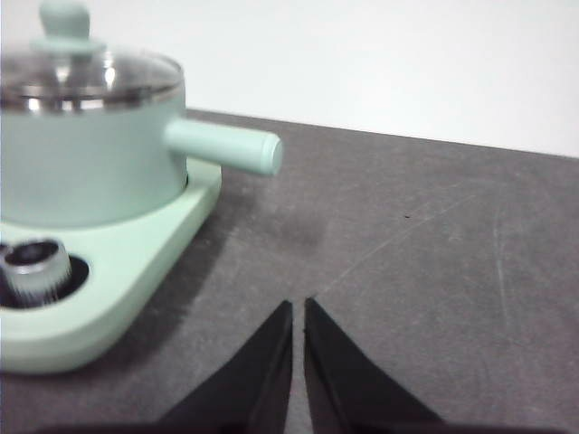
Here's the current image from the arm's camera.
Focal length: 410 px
I need to line up with the lid located at x=67, y=71. How far sideways? Measure in m.
Answer: Lining my fingers up with the lid located at x=67, y=71 takes a sideways move of 0.16 meters left.
Quick check: fingertips to the lid located at x=67, y=71, along the approach axis, how far? Measure in m.
Answer: Only counting the approach direction, the lid located at x=67, y=71 is forward of the fingertip plane by 0.19 meters.
Along the gripper frame's vertical axis, how far is the lid located at x=67, y=71 from where the gripper points? Measure in m.
Answer: Relative to where the jaws point in the wrist view, the lid located at x=67, y=71 is 0.06 meters up.
